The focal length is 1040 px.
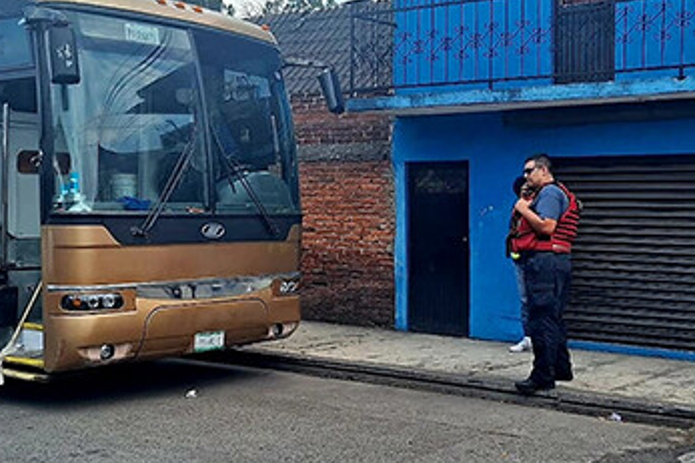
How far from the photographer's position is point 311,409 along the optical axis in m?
8.28

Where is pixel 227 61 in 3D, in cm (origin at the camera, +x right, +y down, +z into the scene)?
(-104, -149, 902)

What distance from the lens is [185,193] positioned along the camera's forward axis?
28.0 feet

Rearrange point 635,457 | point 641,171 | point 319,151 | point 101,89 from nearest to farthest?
point 635,457 → point 101,89 → point 641,171 → point 319,151

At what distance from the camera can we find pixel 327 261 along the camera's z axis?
1306cm

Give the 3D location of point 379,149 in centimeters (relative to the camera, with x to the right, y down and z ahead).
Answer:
(39, -99, 1247)

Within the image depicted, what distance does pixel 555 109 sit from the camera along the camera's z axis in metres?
10.9

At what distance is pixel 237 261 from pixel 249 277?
22 centimetres

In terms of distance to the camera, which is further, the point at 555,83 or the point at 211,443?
the point at 555,83

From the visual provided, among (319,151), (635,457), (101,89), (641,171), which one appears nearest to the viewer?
(635,457)

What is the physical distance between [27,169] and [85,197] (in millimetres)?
1081

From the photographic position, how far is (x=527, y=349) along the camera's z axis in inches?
426

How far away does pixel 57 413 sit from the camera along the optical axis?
8314 mm

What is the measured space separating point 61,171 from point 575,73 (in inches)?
213

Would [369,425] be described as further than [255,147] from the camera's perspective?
No

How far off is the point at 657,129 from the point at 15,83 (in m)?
6.06

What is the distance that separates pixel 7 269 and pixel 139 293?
1228 mm

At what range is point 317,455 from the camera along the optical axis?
676cm

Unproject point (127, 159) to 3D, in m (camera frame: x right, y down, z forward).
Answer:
(-1.70, -0.57, 8.14)

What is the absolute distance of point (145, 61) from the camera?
8.42 metres

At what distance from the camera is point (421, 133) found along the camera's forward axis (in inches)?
476

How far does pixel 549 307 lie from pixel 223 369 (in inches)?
142

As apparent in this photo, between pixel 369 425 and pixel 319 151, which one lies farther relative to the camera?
pixel 319 151
